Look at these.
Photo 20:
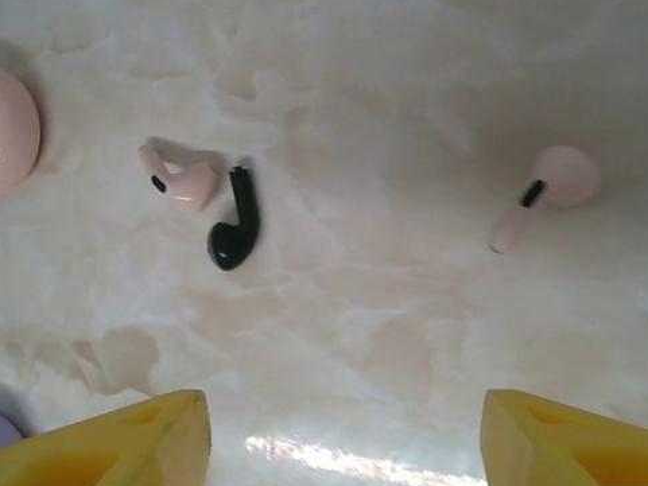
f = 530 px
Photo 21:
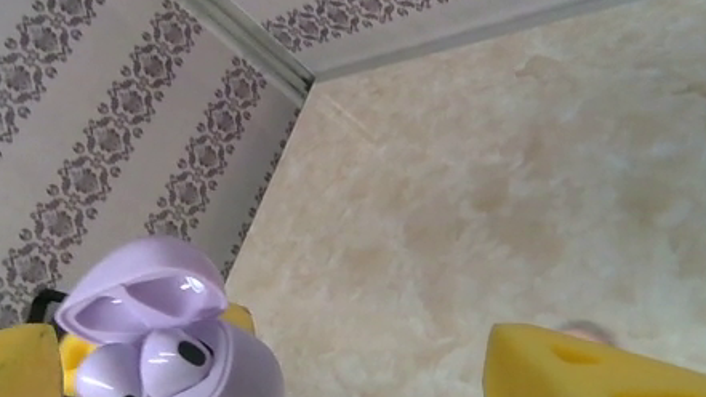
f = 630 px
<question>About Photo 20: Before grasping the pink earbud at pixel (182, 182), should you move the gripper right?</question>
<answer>No</answer>
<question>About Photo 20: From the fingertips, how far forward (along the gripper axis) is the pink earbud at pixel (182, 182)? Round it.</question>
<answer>9 cm</answer>
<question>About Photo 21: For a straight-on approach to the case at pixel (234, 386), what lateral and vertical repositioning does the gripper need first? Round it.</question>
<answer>Left 1 cm, then down 3 cm</answer>
